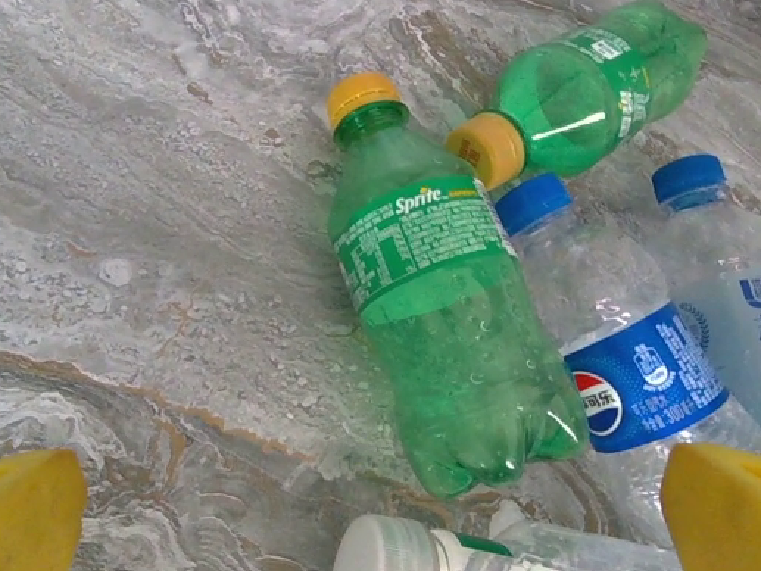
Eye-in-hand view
Would the green bottle at pixel 487,402 remain out of reach after the fingertips travel 1.4 in straight toward it? Return a boolean. -> true
Based on the image, should the gripper go left or right to approach the green-printed label at pixel 617,59? -> right
In the frame, is the green bottle at pixel 487,402 to the right or to the left of the Pepsi bottle at pixel 654,395? -> left
